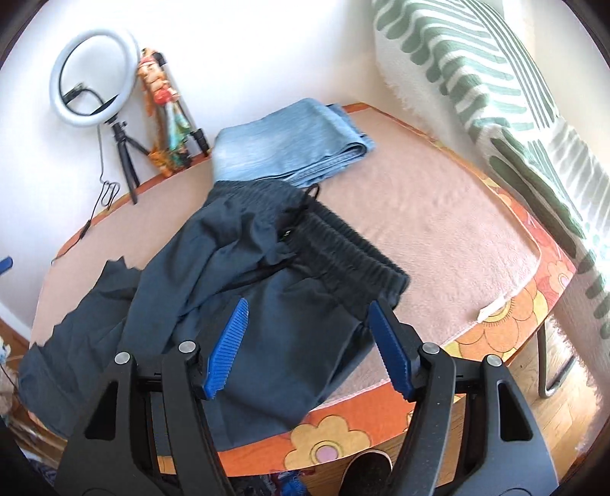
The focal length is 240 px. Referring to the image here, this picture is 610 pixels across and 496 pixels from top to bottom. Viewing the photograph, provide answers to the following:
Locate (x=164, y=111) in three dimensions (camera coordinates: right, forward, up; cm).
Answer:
(-30.2, 37.4, 27.5)

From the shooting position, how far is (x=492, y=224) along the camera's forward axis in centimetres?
22.9

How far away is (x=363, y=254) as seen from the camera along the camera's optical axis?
0.195 meters

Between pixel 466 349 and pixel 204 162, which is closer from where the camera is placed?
pixel 466 349

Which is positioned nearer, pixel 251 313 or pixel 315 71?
pixel 251 313

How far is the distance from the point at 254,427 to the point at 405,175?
0.360 metres

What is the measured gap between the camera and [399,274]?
0.161m

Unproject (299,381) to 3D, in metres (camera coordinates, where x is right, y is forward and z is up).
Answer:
(-0.005, 0.157, -0.108)

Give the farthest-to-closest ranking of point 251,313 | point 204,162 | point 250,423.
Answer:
1. point 204,162
2. point 251,313
3. point 250,423

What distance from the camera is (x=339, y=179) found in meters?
0.339

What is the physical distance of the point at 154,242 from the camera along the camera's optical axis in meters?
0.337

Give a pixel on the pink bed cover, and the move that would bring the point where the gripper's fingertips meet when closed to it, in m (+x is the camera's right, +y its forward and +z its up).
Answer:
[419,228], offset (0.131, 0.122, 0.051)

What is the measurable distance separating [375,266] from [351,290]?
0.029 metres

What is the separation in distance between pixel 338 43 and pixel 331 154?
0.412 m

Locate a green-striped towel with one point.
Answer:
[476, 68]

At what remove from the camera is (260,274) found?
243 millimetres

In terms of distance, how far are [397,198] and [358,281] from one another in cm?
15.7

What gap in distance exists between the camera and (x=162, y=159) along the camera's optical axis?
1.511 feet

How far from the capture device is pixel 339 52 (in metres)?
0.464
